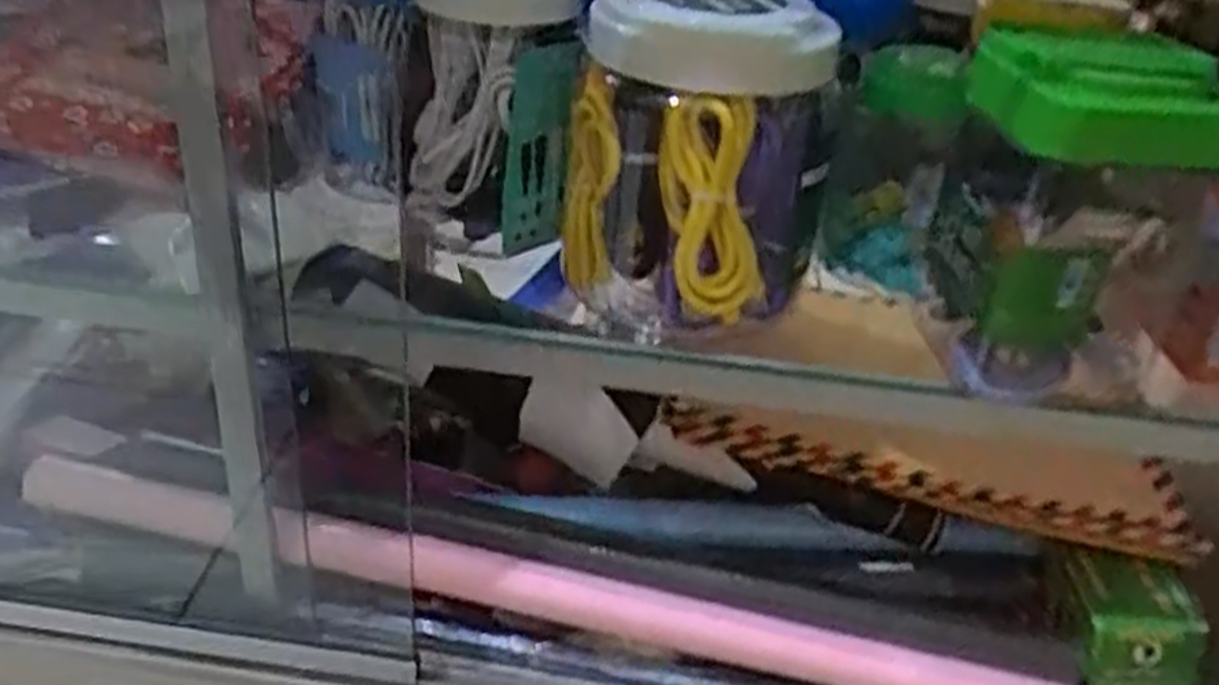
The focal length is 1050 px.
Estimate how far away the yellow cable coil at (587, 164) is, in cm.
59.9
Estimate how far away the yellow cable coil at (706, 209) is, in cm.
53.4
